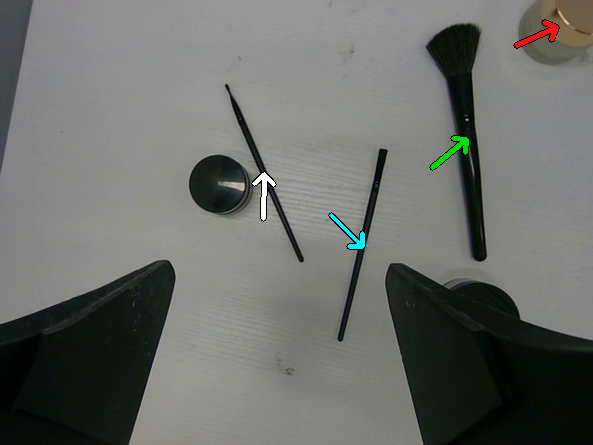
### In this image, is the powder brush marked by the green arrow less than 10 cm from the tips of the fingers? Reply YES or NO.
NO

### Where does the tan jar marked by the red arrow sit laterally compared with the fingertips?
right: 19.6 cm

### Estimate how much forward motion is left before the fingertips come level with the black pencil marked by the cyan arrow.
around 9.6 cm

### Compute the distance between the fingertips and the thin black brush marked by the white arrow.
around 16.6 cm

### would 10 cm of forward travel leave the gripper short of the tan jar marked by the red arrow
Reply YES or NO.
YES

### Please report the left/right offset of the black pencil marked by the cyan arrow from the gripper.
right: 6.3 cm

